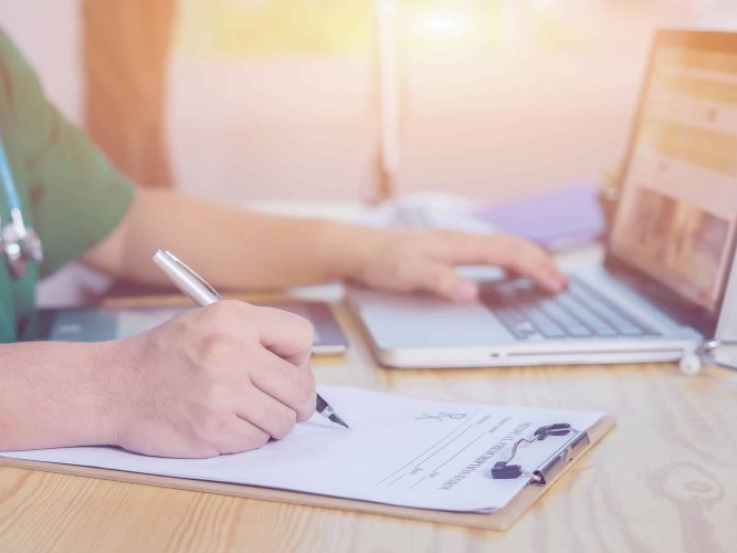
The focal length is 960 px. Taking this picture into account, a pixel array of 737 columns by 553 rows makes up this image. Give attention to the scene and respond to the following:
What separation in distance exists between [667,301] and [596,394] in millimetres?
241

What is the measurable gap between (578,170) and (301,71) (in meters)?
0.79

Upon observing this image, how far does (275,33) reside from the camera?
8.23ft

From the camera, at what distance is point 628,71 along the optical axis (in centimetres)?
257

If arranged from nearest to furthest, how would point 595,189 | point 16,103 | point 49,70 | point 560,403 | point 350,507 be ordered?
point 350,507
point 560,403
point 16,103
point 595,189
point 49,70

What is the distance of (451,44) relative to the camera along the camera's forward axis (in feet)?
8.35

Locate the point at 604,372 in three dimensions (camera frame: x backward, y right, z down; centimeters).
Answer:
(-91, 22, 9)

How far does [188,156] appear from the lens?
257 centimetres

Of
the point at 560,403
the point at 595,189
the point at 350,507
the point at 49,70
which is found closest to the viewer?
the point at 350,507

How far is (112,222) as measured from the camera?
1.23m

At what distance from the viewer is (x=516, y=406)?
80cm

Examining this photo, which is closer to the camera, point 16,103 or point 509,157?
point 16,103

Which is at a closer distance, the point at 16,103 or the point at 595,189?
the point at 16,103

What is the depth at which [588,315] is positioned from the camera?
1013mm

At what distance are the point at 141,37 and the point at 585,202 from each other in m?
1.34

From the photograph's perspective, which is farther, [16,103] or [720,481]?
[16,103]

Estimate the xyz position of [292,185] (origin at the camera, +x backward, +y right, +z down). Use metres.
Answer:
(-2.60, -0.21, -0.25)

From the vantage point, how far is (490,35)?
2.56m

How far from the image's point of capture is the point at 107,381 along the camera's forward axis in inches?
27.7

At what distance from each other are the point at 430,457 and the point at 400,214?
0.96 meters

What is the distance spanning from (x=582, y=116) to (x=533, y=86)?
0.16m

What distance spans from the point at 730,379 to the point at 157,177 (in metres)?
1.80

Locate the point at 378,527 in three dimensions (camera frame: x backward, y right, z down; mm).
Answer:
(-603, 6, 158)
